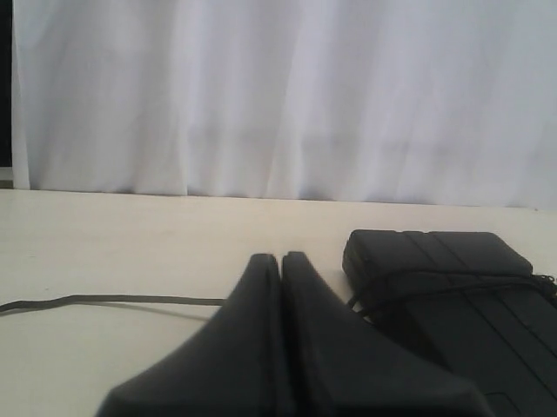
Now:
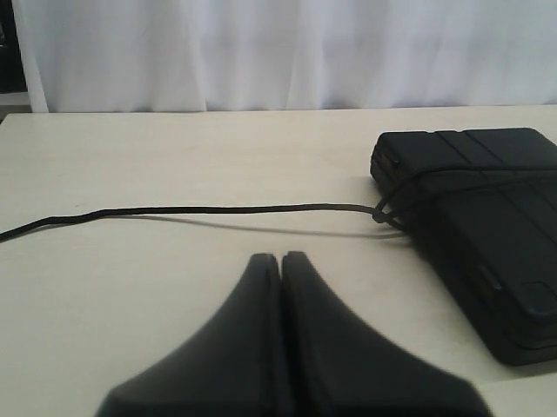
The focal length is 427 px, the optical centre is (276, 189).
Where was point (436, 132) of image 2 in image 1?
[404, 232]
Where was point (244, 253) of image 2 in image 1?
hidden
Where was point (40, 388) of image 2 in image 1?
out of view
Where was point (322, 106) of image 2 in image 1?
[299, 196]
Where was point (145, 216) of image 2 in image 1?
[115, 304]
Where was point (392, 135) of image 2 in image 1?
[364, 232]
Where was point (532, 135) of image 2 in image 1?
[493, 241]
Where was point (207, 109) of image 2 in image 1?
[188, 193]
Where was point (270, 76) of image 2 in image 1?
[251, 166]
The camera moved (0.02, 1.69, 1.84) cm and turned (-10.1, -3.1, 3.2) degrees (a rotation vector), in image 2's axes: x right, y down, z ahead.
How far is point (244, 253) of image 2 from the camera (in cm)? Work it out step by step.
In image 1: hidden, so can't triangulate
Estimated depth ≈ 40.4 cm
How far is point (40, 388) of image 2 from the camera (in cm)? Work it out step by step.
In image 1: out of view, so can't triangulate
Estimated depth ≈ 28.1 cm
